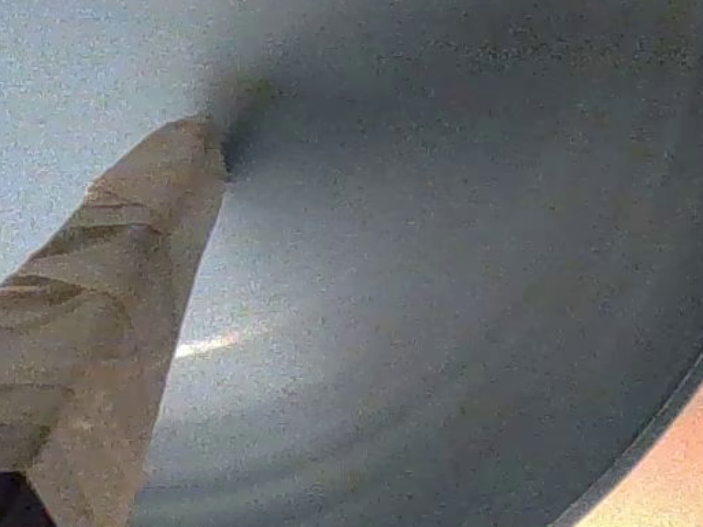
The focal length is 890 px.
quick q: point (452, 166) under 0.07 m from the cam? No
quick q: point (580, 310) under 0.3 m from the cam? Yes
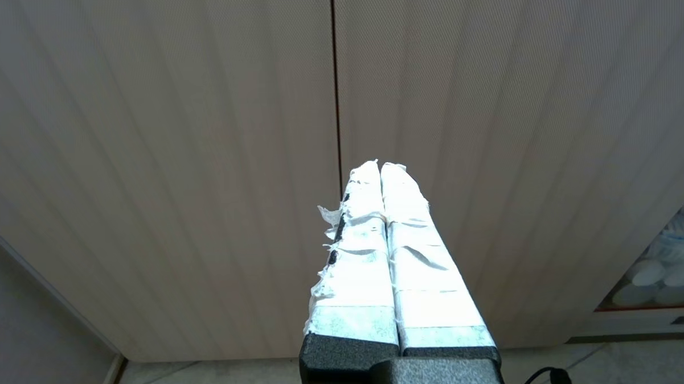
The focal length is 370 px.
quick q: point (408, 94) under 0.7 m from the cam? Yes
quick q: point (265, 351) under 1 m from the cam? Yes
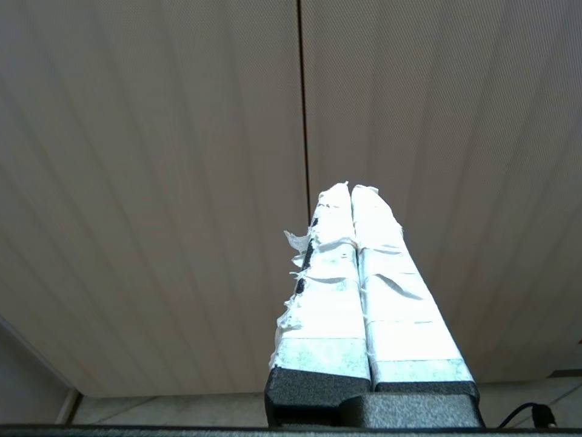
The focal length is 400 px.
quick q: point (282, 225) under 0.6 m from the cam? Yes
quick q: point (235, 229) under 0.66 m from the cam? Yes
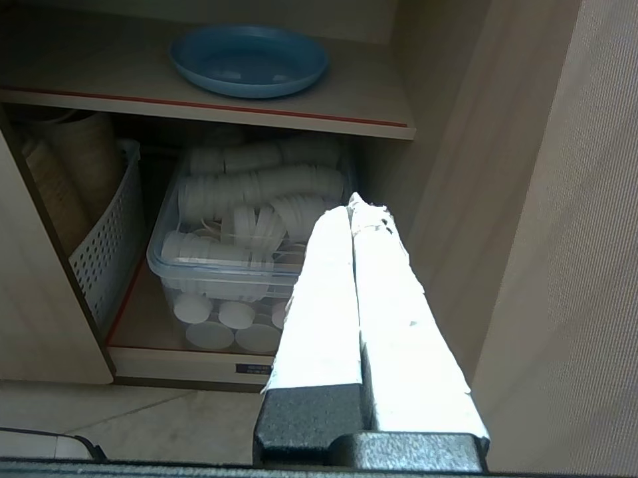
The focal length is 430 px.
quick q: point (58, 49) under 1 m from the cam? Yes
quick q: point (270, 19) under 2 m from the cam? Yes
